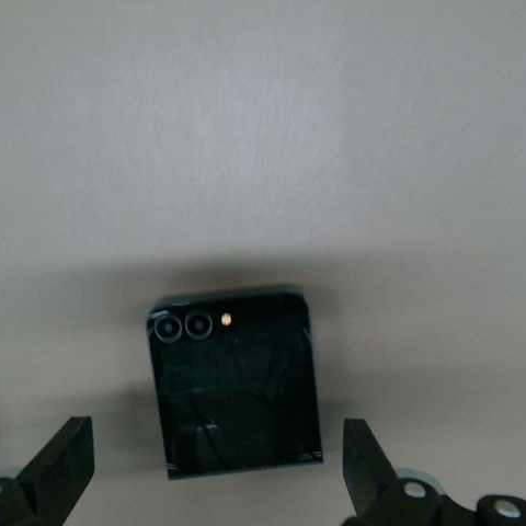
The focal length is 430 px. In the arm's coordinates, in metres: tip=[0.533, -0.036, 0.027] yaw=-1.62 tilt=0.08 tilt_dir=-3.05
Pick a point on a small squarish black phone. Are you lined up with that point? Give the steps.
Small squarish black phone: pixel (231, 384)
Spot straight below the gripper: (221, 405)
Offset right in the image ≈ 0.006 m
Offset up in the image ≈ 0.009 m
Image right, in the arm's axes = (cos(yaw), sin(yaw)) = (cos(-1.62), sin(-1.62)) = (-0.049, -0.999)
Image up, in the arm's axes = (-sin(yaw), cos(yaw)) = (0.999, -0.049)
Move = offset right × image right + offset up × image up = 0.006 × (-0.049, -0.999) + 0.009 × (0.999, -0.049) = (0.009, -0.006) m
New position = tip + move = (0.533, -0.036) + (0.009, -0.006) = (0.542, -0.042) m
Distance to move = √(0.009² + (-0.006)²) = 0.011 m
Lined up (within 0.02 m)? 0.011 < 0.02, so yes
